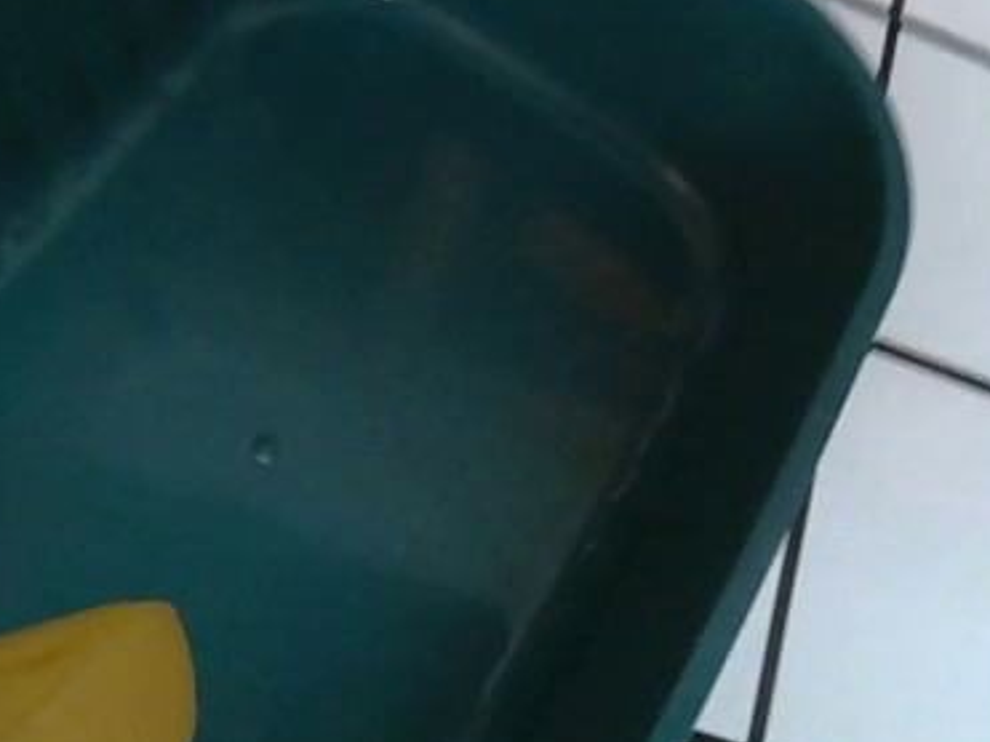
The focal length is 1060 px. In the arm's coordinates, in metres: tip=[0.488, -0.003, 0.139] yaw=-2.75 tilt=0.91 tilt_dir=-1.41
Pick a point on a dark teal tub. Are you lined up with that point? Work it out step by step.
Dark teal tub: at (879, 201)
Where the gripper would land if it went straight down: (421, 699)
Error right in the picture ≈ 0.076 m
Error up in the picture ≈ 0.089 m
Picture right, in the arm's axes = (cos(yaw), sin(yaw)) = (cos(-2.75), sin(-2.75)) = (-0.924, -0.382)
Picture up, in the arm's axes = (-sin(yaw), cos(yaw)) = (0.382, -0.924)
Move = error right × picture right + error up × picture up = 0.076 × (-0.924, -0.382) + 0.089 × (0.382, -0.924) = (-0.036, -0.111) m
New position = tip + move = (0.488, -0.003) + (-0.036, -0.111) = (0.452, -0.114) m
Length of the move = √((-0.036)² + (-0.111)²) = 0.117 m
Lined up (within 0.02 m)? 0.117 ≥ 0.02, so no
